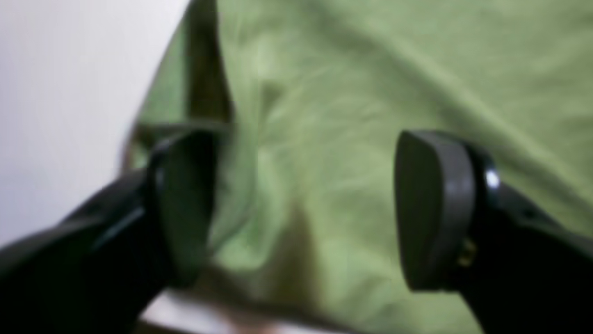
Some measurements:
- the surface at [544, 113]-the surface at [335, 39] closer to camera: The surface at [335, 39]
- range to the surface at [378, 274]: 19.4 cm
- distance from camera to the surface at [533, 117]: 21.8 cm
